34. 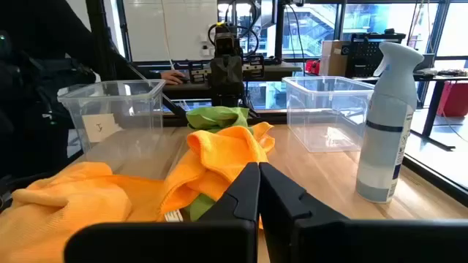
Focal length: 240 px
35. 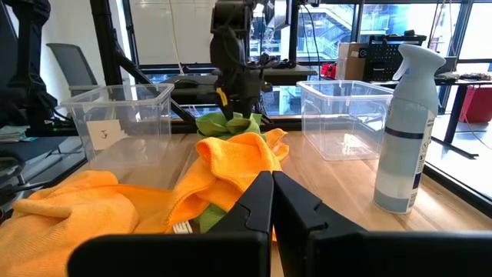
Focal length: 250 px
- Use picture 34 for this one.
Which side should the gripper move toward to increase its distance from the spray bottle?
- Left
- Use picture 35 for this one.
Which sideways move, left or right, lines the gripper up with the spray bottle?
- Right
